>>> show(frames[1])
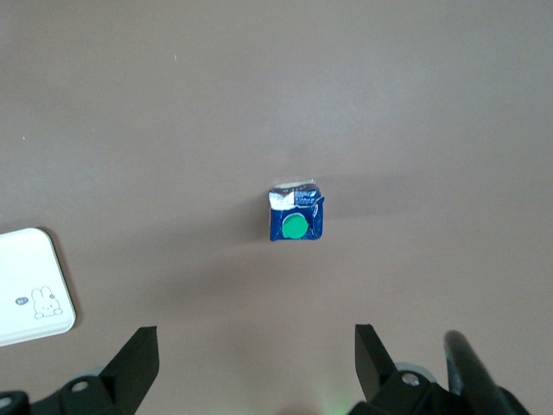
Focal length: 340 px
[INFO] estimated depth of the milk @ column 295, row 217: 430 mm
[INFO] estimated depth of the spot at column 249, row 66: 595 mm
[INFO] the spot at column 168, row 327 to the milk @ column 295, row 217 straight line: 419 mm
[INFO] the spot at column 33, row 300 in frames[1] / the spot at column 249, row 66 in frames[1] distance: 627 mm
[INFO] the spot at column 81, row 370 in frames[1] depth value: 699 mm
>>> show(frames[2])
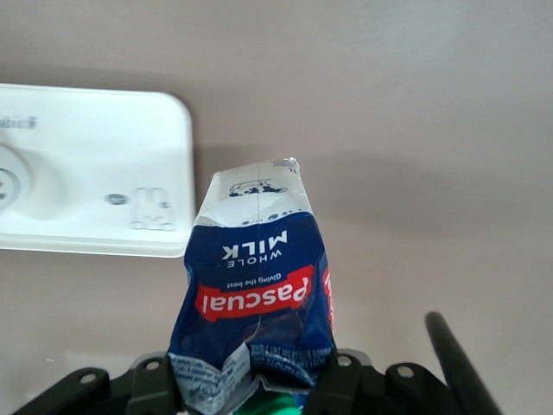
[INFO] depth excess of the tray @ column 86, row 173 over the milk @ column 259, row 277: 295 mm
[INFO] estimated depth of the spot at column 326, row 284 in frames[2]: 128 mm
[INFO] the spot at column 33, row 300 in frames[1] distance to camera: 666 mm
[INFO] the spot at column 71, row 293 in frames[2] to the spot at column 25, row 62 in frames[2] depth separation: 139 mm
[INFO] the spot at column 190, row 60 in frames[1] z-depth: 595 mm
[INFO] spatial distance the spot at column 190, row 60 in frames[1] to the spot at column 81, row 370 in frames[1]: 668 mm
